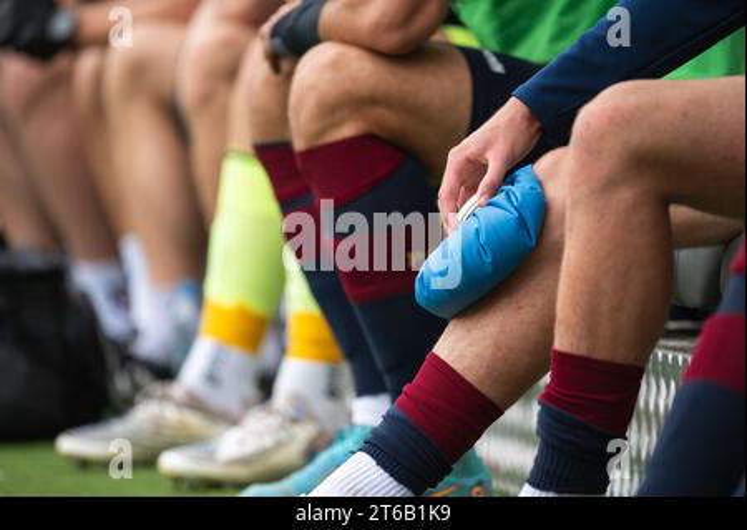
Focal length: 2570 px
[INFO] camera-to-navy sock at (394, 283) distance: 10.3 ft
[INFO] camera-to-sock cuff at (447, 407) distance: 8.9 ft
[INFO] camera-to-surface at (721, 422) distance: 7.8 ft
[INFO] camera-to-white sock at (361, 480) distance: 8.9 ft
[INFO] camera-to-white cleat at (145, 429) distance: 14.0 ft
[INFO] camera-to-surface at (161, 92) distance: 16.3 ft
